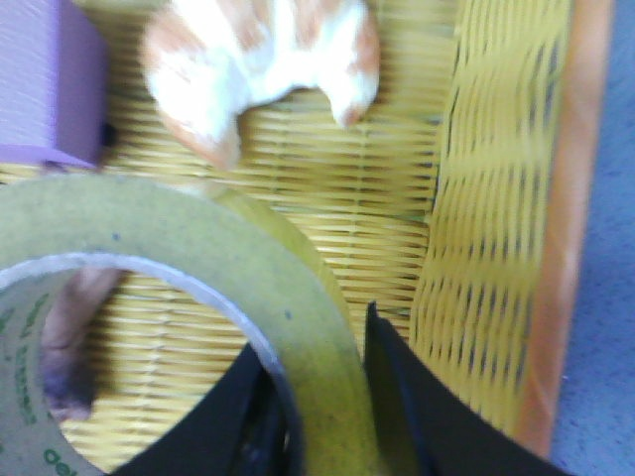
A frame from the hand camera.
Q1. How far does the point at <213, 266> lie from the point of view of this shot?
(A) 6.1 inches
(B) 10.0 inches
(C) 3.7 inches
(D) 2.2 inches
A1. C

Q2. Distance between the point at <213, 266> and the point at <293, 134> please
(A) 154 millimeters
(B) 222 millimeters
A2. A

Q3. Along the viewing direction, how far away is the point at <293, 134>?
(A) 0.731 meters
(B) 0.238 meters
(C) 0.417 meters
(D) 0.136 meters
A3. B

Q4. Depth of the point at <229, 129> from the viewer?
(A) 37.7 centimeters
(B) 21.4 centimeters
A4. B

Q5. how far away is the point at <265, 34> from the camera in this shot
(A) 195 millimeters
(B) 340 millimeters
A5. A

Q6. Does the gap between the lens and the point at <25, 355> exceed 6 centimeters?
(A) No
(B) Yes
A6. B

